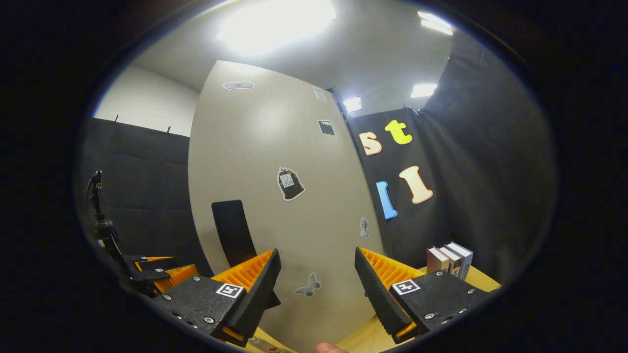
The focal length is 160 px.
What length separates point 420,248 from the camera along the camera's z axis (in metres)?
0.715

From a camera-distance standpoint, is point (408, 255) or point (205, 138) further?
point (408, 255)

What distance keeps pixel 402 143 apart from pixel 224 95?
4.031 ft

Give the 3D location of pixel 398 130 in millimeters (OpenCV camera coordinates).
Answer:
(706, -473, 1129)

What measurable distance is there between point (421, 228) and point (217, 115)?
1.081 metres

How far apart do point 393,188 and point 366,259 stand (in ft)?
3.127

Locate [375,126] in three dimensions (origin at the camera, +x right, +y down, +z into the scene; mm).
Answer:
(524, -533, 1223)

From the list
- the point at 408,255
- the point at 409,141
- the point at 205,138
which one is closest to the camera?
the point at 205,138

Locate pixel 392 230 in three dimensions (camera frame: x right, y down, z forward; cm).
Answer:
(46.6, 34.1, 81.5)

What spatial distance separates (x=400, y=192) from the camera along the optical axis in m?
0.907

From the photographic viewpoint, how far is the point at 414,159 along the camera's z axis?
0.978 metres

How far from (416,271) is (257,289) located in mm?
105

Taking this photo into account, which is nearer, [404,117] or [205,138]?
[205,138]

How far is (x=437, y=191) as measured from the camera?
2.713ft

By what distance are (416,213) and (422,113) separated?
38.24 inches

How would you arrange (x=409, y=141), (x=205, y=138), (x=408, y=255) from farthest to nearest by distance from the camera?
(x=409, y=141), (x=408, y=255), (x=205, y=138)

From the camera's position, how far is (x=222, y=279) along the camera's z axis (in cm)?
7.1

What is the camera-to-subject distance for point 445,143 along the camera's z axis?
31.84 inches

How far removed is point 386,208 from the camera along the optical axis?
2.912 feet

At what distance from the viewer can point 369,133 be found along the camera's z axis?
120.2 centimetres

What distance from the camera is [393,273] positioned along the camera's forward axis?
79 mm

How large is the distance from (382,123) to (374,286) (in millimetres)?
1424
